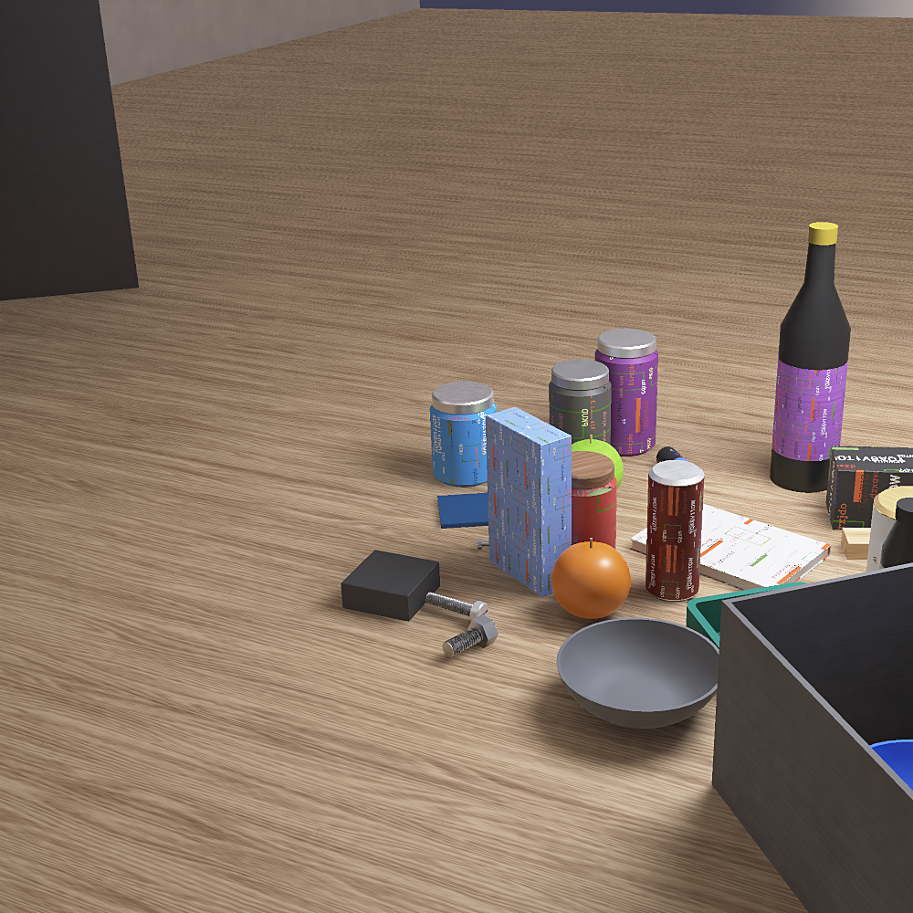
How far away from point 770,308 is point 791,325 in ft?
2.207

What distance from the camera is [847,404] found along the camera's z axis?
1754mm

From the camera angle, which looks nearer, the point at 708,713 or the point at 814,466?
the point at 708,713

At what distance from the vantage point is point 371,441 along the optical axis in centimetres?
169.9

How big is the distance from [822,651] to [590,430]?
56.2cm

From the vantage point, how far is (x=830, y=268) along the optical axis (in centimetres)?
143.8

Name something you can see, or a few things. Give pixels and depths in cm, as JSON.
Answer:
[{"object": "tile", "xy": [463, 510], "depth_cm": 150.2}, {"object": "box", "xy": [390, 585], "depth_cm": 130.8}]

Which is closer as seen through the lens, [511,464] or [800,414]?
[511,464]

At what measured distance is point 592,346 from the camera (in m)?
1.986

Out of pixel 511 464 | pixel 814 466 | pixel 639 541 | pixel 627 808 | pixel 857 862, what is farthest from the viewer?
pixel 814 466

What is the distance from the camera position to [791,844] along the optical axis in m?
0.944

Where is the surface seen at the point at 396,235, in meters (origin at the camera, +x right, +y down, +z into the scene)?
(-0.116, -0.430, 2.592)

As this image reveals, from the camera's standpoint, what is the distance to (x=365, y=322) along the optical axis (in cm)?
212.2

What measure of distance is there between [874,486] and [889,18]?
4385 millimetres

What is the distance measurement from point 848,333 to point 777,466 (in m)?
0.175

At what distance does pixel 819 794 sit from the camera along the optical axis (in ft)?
2.925

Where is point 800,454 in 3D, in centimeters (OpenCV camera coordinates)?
(38.8, -0.3, 150.6)

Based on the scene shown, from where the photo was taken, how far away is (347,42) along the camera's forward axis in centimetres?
516.2
